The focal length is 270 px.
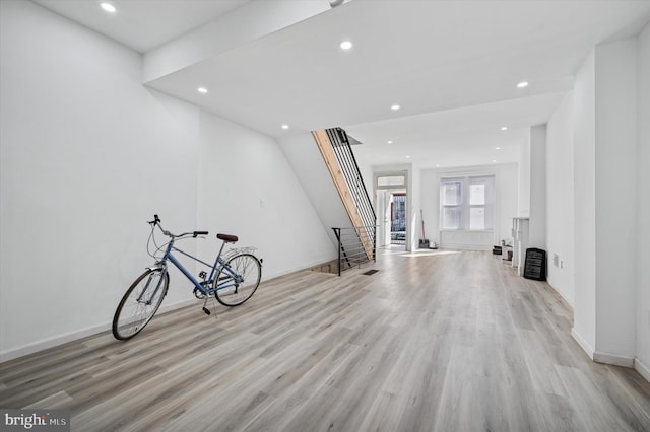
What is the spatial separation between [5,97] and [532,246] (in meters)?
7.17

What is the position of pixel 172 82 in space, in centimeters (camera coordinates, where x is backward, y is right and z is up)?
(-299, -169, 148)

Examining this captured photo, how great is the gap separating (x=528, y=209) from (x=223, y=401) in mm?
6264

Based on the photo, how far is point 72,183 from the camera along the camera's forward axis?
252cm

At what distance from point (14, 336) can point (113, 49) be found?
278 cm

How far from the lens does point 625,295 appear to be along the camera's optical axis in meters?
2.11

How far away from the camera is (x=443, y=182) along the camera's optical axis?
9625 millimetres

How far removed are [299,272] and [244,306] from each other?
211 centimetres

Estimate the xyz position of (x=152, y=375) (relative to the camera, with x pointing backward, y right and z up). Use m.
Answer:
(-1.98, -1.26, -1.17)

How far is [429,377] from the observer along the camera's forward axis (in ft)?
6.39

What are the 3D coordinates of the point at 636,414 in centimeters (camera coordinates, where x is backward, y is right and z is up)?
(-159, 183, -117)

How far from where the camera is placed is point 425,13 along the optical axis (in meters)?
1.90

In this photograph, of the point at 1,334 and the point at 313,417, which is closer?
the point at 313,417

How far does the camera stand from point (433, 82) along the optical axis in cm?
292

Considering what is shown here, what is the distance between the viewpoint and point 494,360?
2188mm

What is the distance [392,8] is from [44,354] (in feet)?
12.7

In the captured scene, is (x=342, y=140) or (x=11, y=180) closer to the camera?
(x=11, y=180)

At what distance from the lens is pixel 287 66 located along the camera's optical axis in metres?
2.63

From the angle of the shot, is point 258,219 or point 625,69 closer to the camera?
point 625,69

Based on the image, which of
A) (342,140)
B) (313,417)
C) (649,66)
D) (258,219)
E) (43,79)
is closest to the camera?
(313,417)

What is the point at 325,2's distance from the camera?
1.90m

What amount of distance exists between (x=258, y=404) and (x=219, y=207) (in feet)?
9.70

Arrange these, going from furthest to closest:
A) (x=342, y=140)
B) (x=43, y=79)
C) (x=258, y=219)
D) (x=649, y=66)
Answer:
(x=342, y=140)
(x=258, y=219)
(x=43, y=79)
(x=649, y=66)
